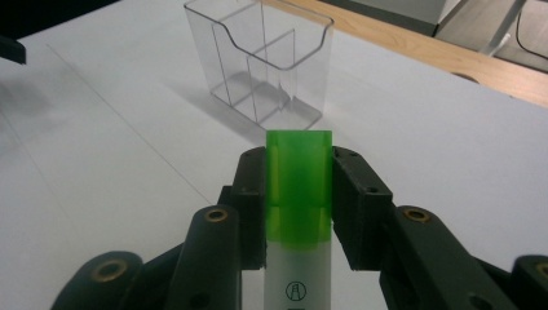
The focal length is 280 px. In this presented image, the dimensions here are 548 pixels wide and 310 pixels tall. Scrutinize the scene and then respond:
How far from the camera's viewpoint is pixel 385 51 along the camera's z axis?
14.29 inches

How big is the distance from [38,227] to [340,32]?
0.410 meters

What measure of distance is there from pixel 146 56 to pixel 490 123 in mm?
421

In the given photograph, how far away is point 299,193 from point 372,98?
25.1 cm

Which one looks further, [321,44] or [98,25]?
[98,25]

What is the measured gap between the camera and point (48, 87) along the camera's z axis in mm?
356

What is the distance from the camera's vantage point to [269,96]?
0.803ft

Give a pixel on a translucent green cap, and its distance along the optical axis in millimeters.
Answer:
(299, 194), 92 millimeters

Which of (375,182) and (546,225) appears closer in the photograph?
(375,182)

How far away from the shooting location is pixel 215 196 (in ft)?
0.801

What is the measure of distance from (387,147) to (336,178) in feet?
0.647

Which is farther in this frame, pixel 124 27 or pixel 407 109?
pixel 124 27

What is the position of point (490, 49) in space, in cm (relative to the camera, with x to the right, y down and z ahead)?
(107.7, -52.1, 138.3)

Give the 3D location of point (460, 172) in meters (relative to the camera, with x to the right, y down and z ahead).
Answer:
(0.164, 0.016, 0.245)

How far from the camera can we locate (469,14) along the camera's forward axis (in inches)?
67.38

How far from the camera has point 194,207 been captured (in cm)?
24.0

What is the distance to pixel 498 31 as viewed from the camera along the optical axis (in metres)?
1.350

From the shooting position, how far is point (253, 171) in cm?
8.7
